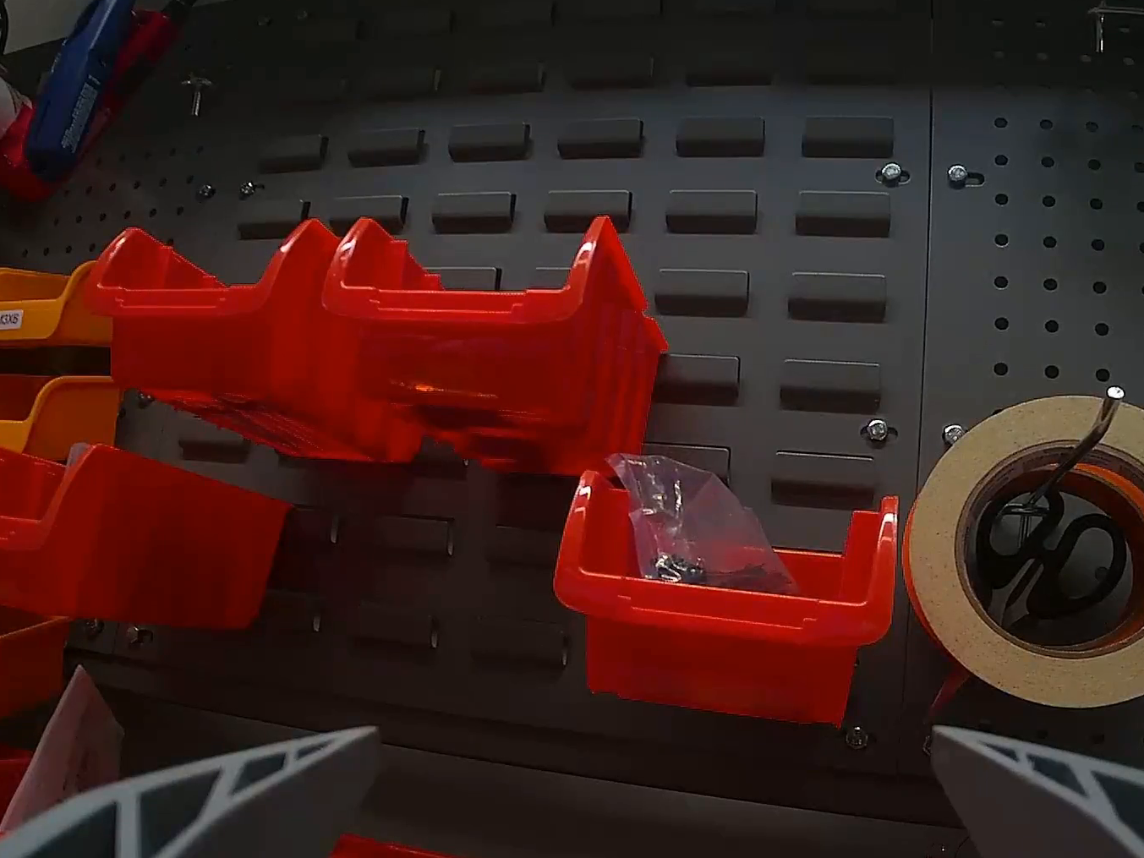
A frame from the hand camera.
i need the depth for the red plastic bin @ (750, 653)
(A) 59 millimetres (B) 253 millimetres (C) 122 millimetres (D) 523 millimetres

B

